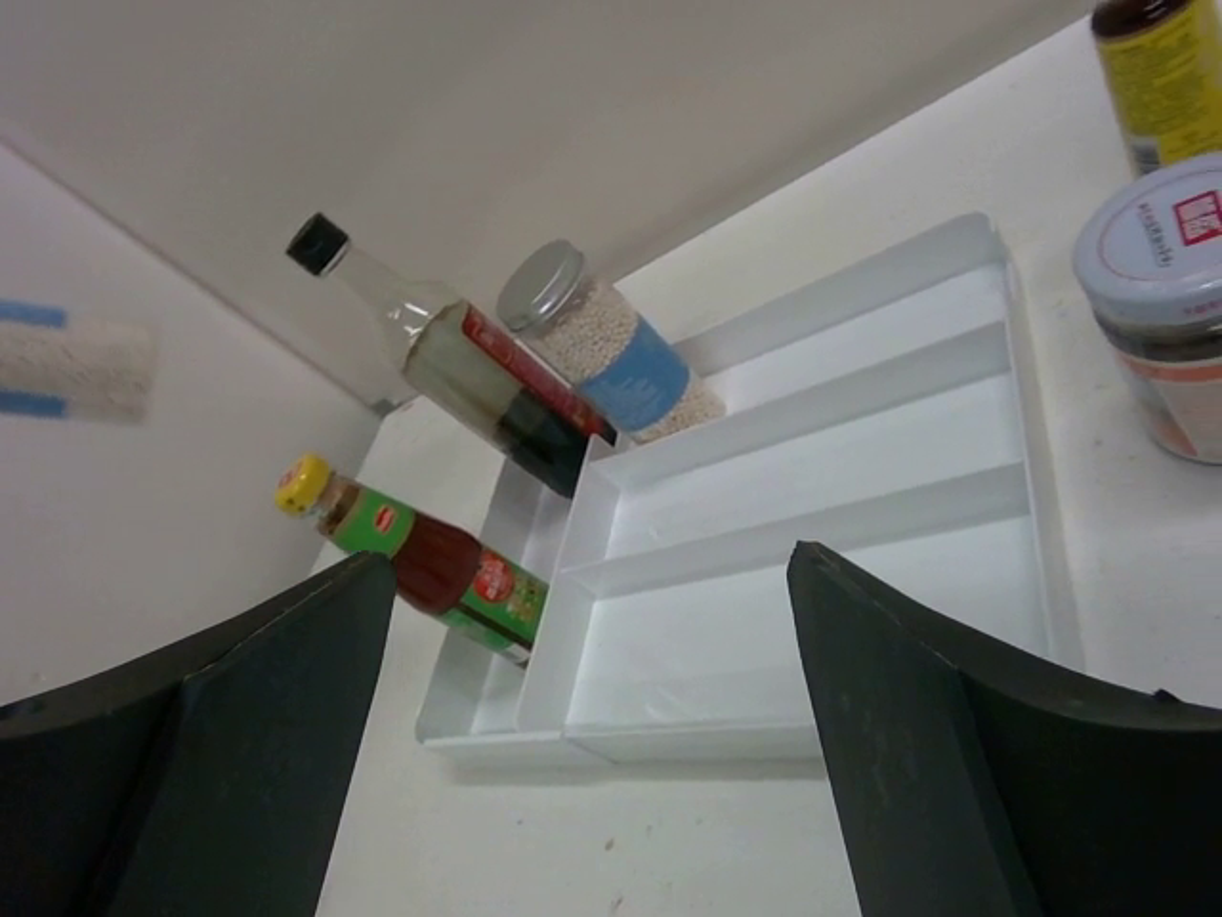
<question>will need to grip the blue label near x=638, y=390, how wide is it
A rough figure will do. Tell me briefly.</question>
<answer>Close to 54 mm.</answer>
<question>Measure how far the blue label near x=638, y=390 and the tray near x=881, y=434 are from each other. A rough figure will do. Answer in a sentence.</question>
<answer>That's roughly 136 mm.</answer>
